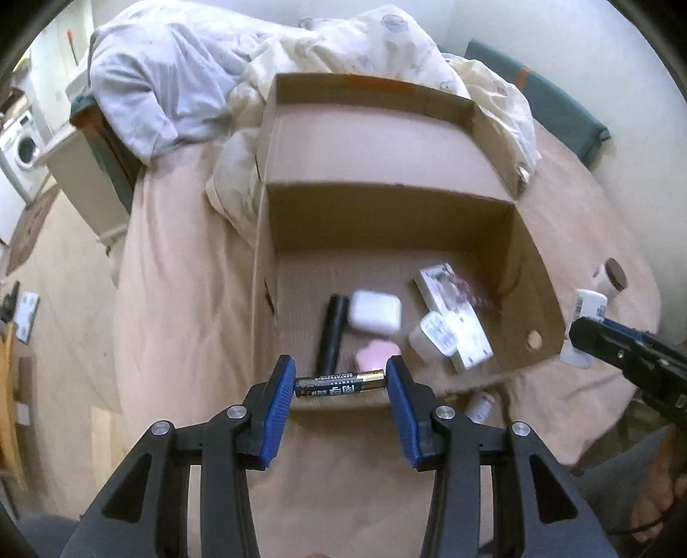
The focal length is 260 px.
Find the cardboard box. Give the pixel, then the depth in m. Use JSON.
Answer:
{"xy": [532, 274], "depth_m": 0.238}

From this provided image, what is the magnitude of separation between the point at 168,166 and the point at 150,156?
5.4cm

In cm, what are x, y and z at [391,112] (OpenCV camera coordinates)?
(7.1, -25.0, 30.2)

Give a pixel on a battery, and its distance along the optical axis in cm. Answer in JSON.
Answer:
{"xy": [339, 384], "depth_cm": 11.8}

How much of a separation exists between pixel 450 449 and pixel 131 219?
0.471 metres

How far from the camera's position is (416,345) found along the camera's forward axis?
257 millimetres

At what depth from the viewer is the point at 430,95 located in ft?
0.936

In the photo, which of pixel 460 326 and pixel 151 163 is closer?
pixel 460 326

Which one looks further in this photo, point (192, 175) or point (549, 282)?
point (192, 175)

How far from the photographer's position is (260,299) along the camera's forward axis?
183 mm

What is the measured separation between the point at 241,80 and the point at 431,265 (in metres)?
0.515

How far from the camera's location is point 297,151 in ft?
0.783

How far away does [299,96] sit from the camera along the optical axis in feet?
0.919

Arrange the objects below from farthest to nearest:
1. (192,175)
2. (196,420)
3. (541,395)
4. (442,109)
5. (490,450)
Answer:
1. (192,175)
2. (442,109)
3. (541,395)
4. (196,420)
5. (490,450)

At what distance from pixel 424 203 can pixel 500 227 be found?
4.80 inches

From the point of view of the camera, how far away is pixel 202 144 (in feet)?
1.331

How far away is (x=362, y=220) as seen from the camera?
272 mm

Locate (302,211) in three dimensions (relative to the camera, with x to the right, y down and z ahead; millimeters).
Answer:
(-38, -79, 249)

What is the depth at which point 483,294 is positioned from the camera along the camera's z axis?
312 mm
